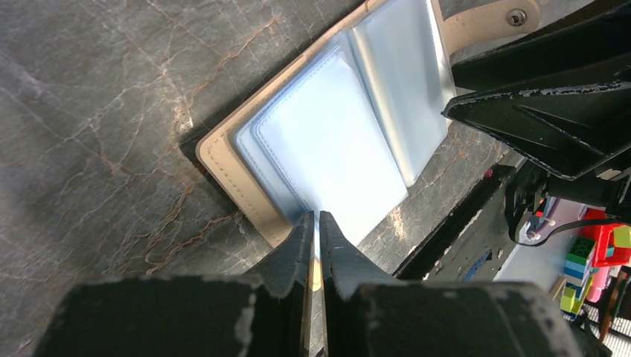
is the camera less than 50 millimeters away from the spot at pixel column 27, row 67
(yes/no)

no

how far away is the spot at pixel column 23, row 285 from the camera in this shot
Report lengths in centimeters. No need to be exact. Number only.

9

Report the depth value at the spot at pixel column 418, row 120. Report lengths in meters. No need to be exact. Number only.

0.18

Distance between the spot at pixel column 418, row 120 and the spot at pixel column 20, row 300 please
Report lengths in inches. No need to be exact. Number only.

7

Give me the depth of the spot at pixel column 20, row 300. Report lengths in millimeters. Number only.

93

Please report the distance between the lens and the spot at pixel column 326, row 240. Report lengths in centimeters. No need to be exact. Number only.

11

